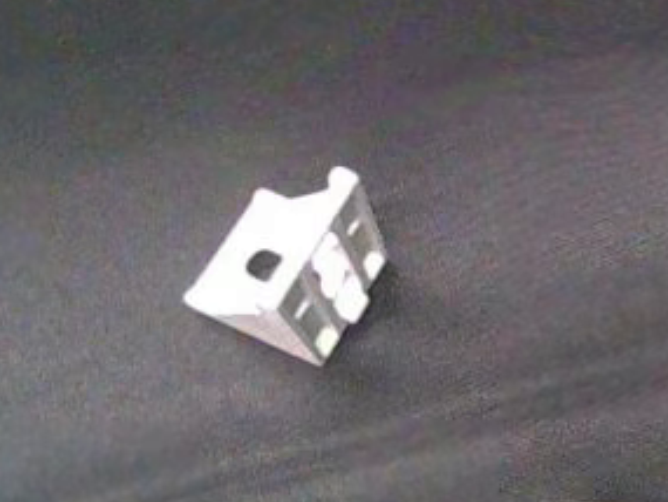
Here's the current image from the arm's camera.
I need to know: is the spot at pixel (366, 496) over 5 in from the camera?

yes

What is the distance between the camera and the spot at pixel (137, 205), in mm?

roughly 268 mm

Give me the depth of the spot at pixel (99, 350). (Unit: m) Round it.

roughly 0.25 m

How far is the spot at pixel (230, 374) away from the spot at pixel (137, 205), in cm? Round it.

roughly 6 cm

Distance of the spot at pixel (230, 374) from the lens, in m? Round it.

roughly 0.24 m

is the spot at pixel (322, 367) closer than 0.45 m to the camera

yes

